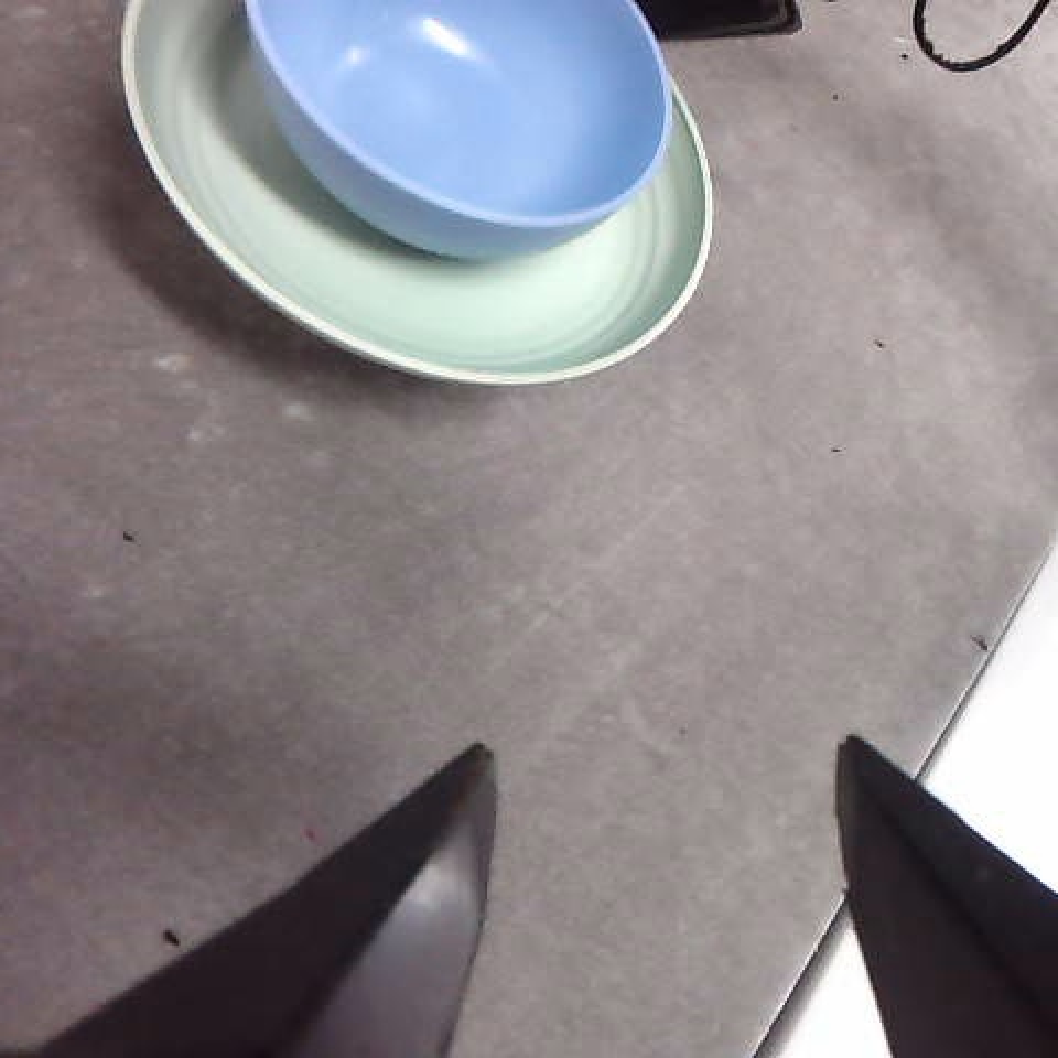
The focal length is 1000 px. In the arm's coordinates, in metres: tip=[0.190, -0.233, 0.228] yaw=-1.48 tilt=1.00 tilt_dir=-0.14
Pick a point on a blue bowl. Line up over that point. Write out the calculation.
Blue bowl: pixel (459, 106)
Where the gripper would land: (432, 1030)
Error right in the picture ≈ -0.041 m, after correcting for the viewing angle (in raw pixels, the point is right of the landing spot)
Error up in the picture ≈ 0.323 m
Picture right, in the arm's axes = (cos(yaw), sin(yaw)) = (cos(-1.48), sin(-1.48)) = (0.091, -0.996)
Picture up, in the arm's axes = (-sin(yaw), cos(yaw)) = (0.996, 0.091)
Move = error right * picture right + error up * picture up = -0.041 * (0.091, -0.996) + 0.323 * (0.996, 0.091) = (0.318, 0.070) m
New position = tip + move = (0.190, -0.233) + (0.318, 0.070) = (0.508, -0.163) m
Distance to move = sqrt(0.318^2 + 0.070^2) = 0.326 m
Lined up to begin with (within 0.02 m)? 0.326 >= 0.02, so no
